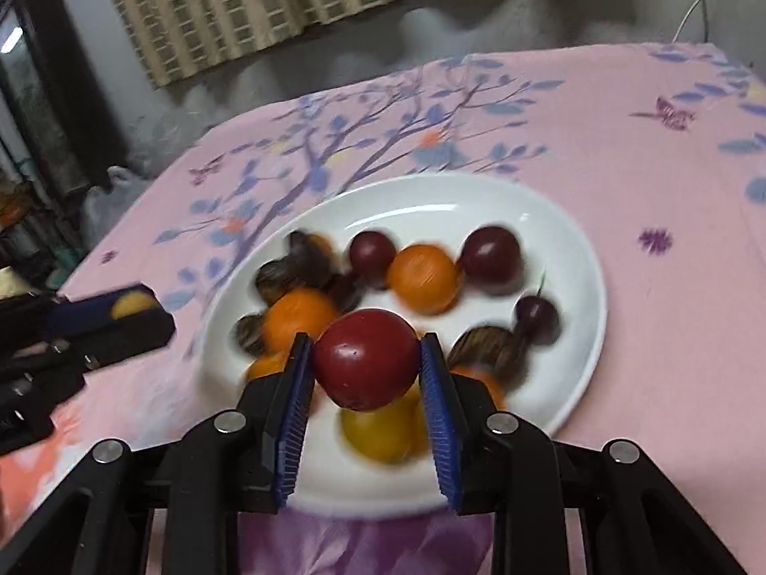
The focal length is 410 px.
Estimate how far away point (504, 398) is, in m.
0.19
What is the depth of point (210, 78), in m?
1.22
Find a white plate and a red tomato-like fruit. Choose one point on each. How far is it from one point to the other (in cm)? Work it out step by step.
White plate: pixel (439, 209), depth ≈ 31.7 cm
Red tomato-like fruit: pixel (365, 360), depth ≈ 10.8 cm
Difference across the image ≈ 8.1 cm
Depth difference = 31.7 − 10.8 = 20.9 cm
Straight-line distance = √(difference across the image² + depth difference²) = √(8.1² + 20.9²) = 22.4 cm
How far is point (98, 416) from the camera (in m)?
0.28
